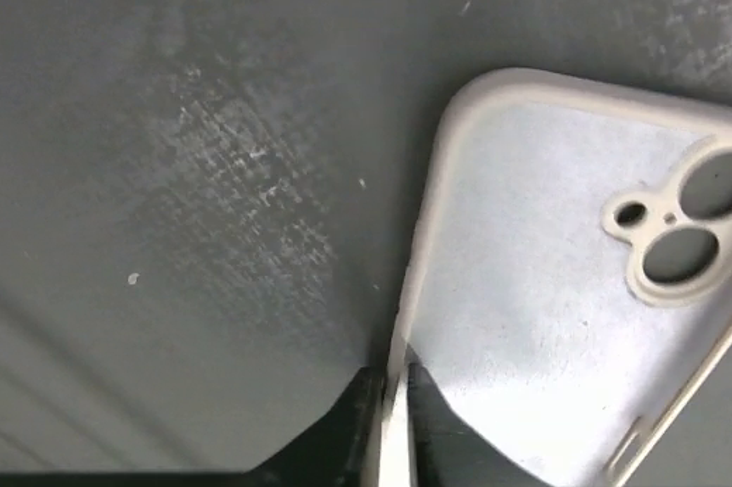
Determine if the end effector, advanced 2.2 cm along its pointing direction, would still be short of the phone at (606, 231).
no
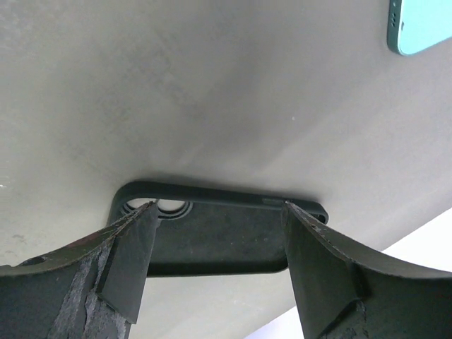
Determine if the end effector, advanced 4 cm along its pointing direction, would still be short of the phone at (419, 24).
yes
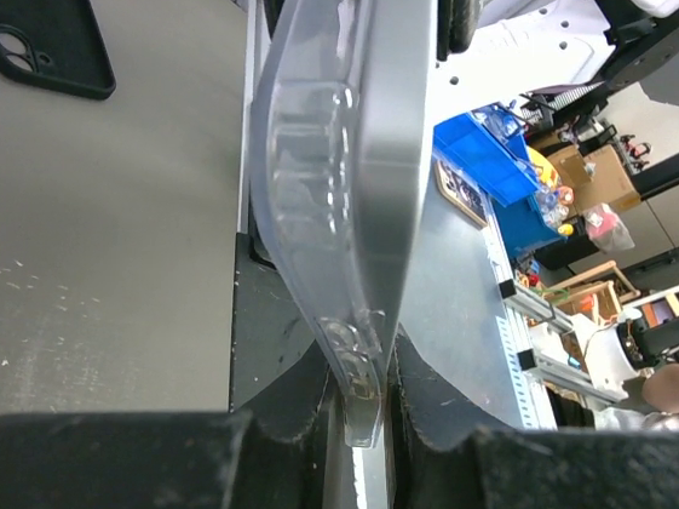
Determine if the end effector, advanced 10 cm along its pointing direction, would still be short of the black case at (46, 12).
yes
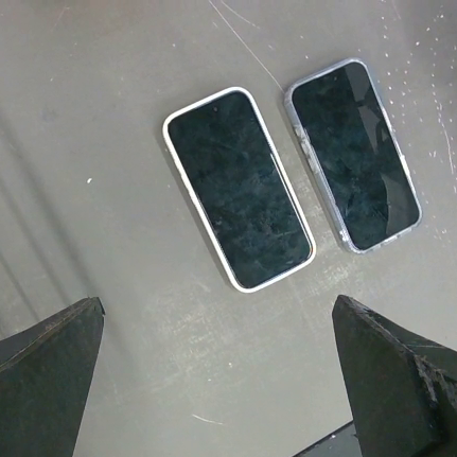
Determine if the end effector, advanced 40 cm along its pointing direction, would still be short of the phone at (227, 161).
no
